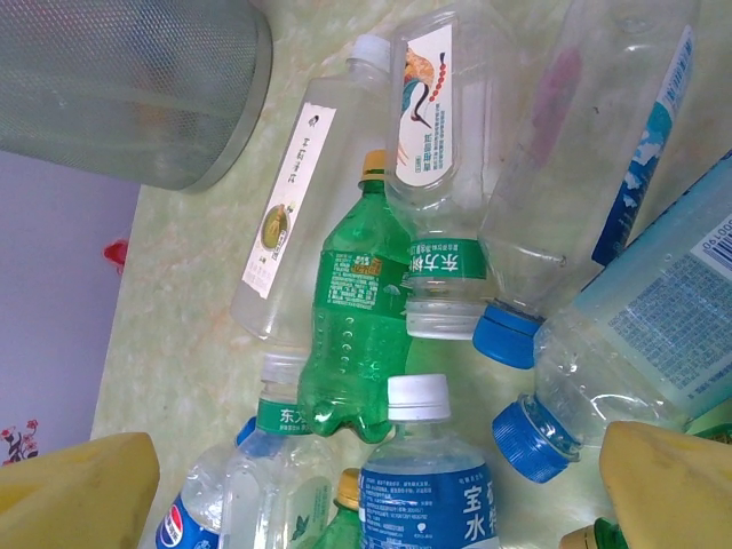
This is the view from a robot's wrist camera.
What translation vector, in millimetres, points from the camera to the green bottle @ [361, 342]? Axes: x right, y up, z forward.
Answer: (-4, -35, 232)
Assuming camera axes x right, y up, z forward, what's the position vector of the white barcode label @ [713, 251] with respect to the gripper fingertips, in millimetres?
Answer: (104, 44, 43)
